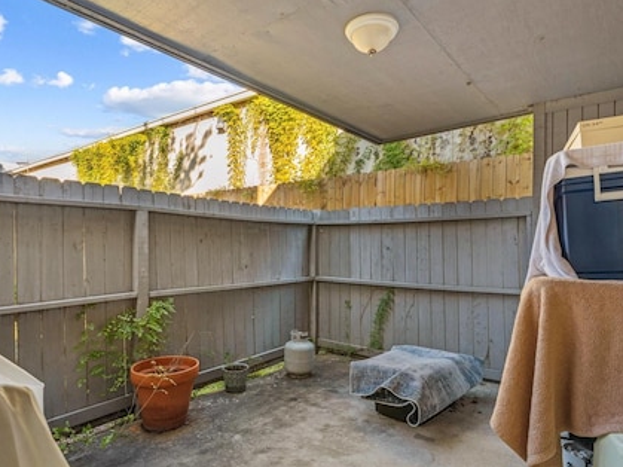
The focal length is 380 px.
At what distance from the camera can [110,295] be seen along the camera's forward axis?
2.96 metres

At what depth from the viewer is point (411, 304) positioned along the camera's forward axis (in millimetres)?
4246

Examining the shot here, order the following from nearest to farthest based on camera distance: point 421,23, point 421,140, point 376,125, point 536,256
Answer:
point 536,256 → point 421,23 → point 376,125 → point 421,140

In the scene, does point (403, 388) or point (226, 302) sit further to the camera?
point (226, 302)

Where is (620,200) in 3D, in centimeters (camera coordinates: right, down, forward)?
(104, -11, 129)

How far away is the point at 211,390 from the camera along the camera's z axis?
351 centimetres

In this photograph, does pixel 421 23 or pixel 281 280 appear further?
pixel 281 280

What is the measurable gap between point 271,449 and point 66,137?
10357 millimetres

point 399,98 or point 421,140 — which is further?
point 421,140

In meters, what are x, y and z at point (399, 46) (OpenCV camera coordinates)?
(0.59, -1.25, 2.59)

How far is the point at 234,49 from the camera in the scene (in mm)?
2643

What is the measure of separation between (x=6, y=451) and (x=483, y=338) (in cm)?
384

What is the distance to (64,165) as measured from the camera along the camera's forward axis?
415 inches

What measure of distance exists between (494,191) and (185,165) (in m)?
6.22

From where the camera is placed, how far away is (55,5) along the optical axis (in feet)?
6.99

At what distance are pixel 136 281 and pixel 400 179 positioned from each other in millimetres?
3246

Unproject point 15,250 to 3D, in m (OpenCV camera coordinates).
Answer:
(-1.96, 0.12, 2.50)

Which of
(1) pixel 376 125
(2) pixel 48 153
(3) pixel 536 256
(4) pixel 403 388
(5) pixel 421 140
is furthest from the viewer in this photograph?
(2) pixel 48 153

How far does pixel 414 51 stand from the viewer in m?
2.65

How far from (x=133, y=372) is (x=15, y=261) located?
42.8 inches

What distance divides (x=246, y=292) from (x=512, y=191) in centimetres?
302

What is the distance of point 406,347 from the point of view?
139 inches

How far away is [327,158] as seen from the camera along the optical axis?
19.5 ft
